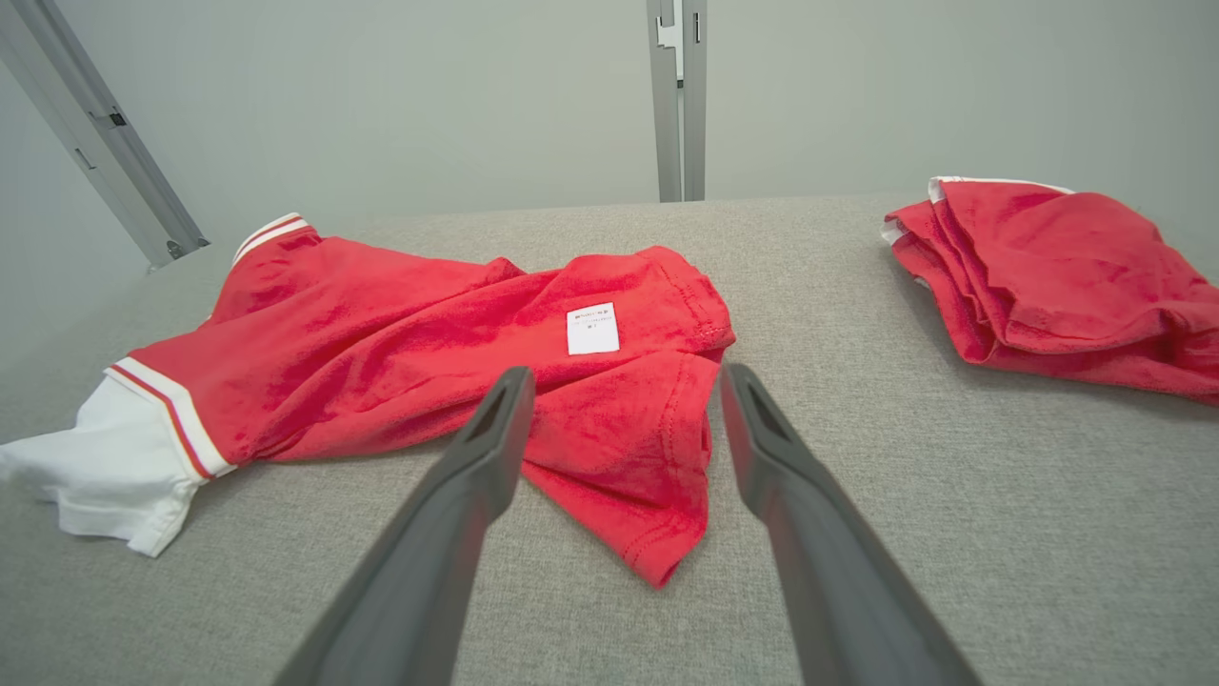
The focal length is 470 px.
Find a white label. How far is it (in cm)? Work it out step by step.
Pixel: (590, 322)
Edge pixels: (567, 332), (617, 326)
Apparent size = √((617 - 567)² + (332 - 326)²) = 50 px
Real size ≈ 2.6 cm
Distance = focal length × real size / apparent size = 470 × 2.6 / 50 = 24.4 cm
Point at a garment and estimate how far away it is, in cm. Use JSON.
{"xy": [357, 341], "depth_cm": 27.5}
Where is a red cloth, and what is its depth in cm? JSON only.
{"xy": [1072, 301], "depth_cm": 23.2}
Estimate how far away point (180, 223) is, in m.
0.924
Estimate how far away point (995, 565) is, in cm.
17.5
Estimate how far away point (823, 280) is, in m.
0.319
